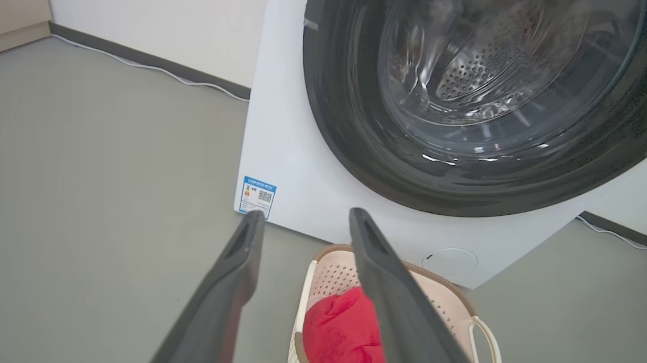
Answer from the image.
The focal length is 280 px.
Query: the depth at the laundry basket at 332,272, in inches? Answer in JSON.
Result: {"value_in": 19.4}
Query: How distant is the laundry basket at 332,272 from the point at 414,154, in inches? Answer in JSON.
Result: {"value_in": 9.6}
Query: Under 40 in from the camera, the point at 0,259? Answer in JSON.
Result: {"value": true}
